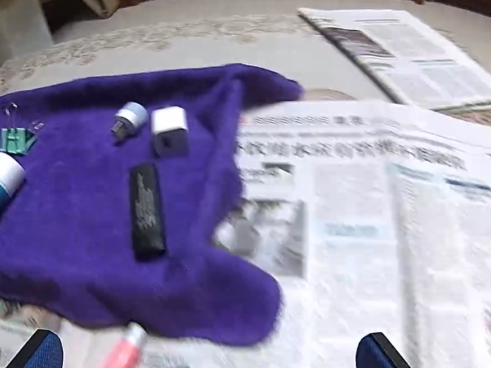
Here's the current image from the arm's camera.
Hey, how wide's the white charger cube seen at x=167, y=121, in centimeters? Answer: 2.6 centimeters, roughly.
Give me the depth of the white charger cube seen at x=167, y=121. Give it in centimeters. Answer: The white charger cube seen at x=167, y=121 sits about 24.8 centimeters away.
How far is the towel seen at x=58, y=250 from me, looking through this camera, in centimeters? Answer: Around 23.0 centimeters.
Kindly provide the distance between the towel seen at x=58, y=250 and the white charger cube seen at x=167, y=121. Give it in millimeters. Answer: About 124 millimeters, straight-line.
